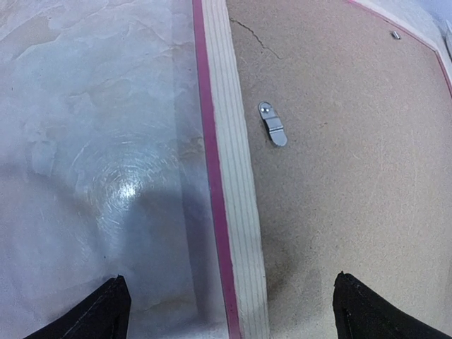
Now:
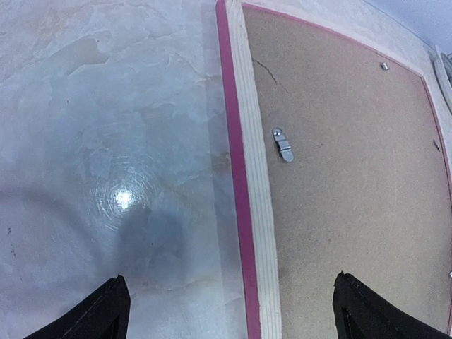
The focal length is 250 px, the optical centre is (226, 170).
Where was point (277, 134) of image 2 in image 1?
[264, 110]
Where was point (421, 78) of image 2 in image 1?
[435, 52]
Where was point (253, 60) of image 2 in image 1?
[232, 20]
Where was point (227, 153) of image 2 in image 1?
[200, 138]
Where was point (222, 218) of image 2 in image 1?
[193, 223]
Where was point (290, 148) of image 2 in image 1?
[283, 128]
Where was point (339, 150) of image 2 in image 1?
[348, 131]
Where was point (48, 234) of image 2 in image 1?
out of view
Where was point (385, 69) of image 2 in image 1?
[397, 38]
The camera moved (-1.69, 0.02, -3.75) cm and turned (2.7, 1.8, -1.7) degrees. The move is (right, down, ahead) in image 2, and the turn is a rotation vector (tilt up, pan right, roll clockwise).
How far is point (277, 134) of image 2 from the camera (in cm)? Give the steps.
Match in image 1: (264, 110)
Lens distortion: small
Without the rotation = (264, 110) rotated by (-2.7, -1.8, 1.7) degrees = (257, 124)
Shift in x = 257 - 277 = -20 px
Pixels from centre = 257 - 226 = 31 px
Depth = (focal length * move right - pixels from centre * move ahead) / shift = (250 * (-1.69) - 31 * (-3.75)) / (-20) = (-422.5 - (-116.25)) / (-20) = -306.25 / (-20) = 15.3 cm
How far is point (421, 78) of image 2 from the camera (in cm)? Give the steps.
Match in image 1: (435, 52)
Lens distortion: too large to triangulate
Depth by eye ~ 28.1 cm
